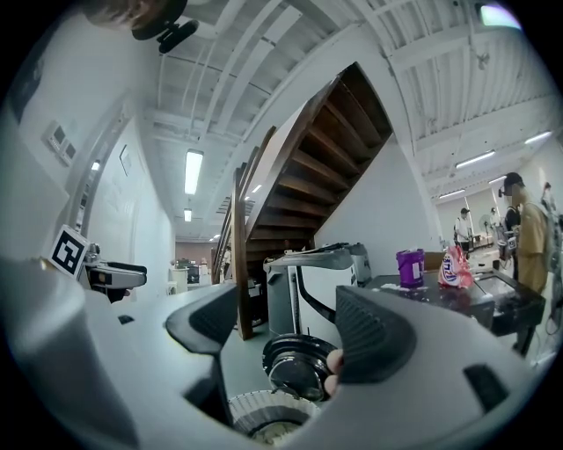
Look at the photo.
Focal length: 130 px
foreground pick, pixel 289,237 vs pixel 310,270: pixel 310,270
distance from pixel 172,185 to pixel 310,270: 3.24 m
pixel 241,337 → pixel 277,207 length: 1.71 m
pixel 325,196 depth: 1.76 m
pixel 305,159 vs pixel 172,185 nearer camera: pixel 305,159
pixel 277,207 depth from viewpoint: 1.48 m
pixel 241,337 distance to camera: 1.34 m
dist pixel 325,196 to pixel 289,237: 0.84 m
